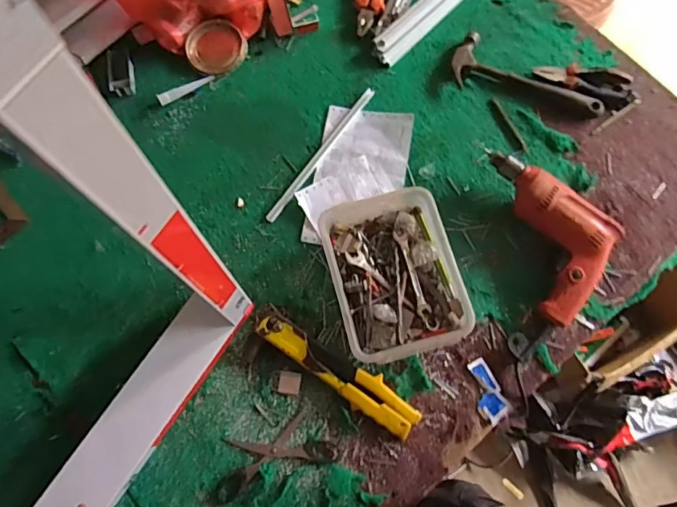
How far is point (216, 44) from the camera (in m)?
0.84
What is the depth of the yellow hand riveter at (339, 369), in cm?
68.7
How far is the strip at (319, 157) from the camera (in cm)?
79.8
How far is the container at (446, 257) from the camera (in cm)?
71.4
